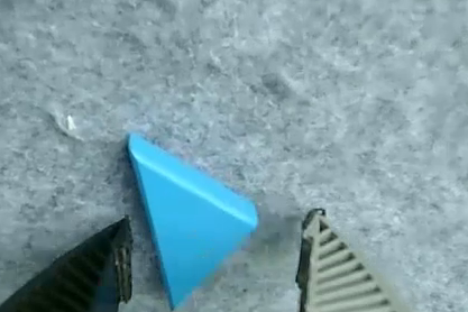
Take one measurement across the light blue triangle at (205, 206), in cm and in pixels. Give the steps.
Actual size ≈ 2.4 cm
Opposite edges: (149, 222), (243, 196)
Size in the image = √((243 − 149)² + (222 − 196)²) = 98 px
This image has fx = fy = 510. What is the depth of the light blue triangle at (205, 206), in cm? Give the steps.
Distance = focal length × actual size / size in the image = 510 × 2.4 / 98 = 12.5 cm
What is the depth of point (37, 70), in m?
0.104
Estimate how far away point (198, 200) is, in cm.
11.2
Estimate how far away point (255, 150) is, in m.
0.116
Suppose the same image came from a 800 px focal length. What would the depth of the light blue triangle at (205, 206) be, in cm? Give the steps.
Distance = focal length × actual size / size in the image = 800 × 2.4 / 98 = 19.6 cm
